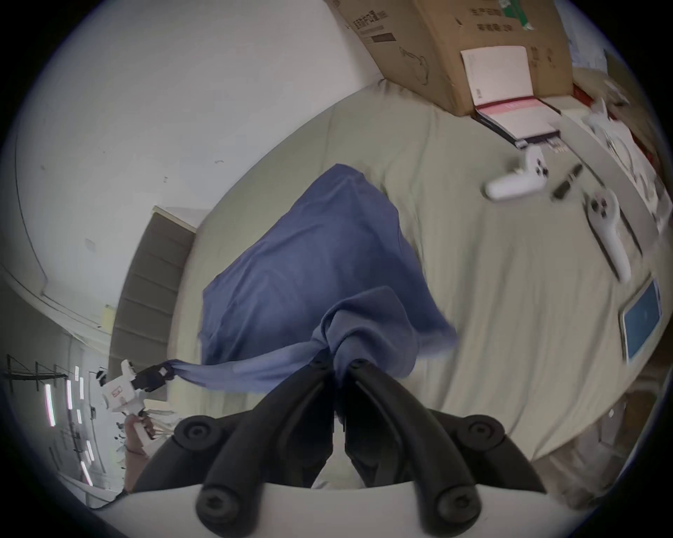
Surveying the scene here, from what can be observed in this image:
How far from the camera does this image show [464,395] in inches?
6.50

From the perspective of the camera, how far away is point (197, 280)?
29.10 inches

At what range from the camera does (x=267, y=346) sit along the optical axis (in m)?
0.34

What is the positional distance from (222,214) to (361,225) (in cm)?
86.5

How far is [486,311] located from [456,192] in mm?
187

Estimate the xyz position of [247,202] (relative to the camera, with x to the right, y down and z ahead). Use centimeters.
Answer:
(-35.3, -26.6, 71.0)

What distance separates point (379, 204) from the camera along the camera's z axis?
31.3 cm

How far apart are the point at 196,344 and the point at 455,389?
0.73 m

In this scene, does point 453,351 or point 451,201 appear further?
point 451,201

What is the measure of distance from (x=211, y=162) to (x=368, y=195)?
1.02 m

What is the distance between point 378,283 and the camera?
267mm

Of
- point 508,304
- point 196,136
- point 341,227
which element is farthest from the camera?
point 196,136

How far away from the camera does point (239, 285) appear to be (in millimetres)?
481

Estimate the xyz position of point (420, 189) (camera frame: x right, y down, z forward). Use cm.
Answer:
(14.2, -13.6, 30.1)

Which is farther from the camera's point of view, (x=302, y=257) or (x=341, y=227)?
(x=302, y=257)

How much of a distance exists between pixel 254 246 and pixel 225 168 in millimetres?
771

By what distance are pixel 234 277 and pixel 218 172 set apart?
80.1cm

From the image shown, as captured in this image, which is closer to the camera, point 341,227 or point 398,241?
point 398,241

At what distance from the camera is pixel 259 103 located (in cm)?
65.8

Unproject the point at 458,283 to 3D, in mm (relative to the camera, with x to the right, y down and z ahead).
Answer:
(154, 18, 220)

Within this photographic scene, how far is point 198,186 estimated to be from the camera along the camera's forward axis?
0.95 m

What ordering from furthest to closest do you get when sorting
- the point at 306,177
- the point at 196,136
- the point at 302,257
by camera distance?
the point at 196,136
the point at 306,177
the point at 302,257

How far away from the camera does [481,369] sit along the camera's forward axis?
0.17 metres
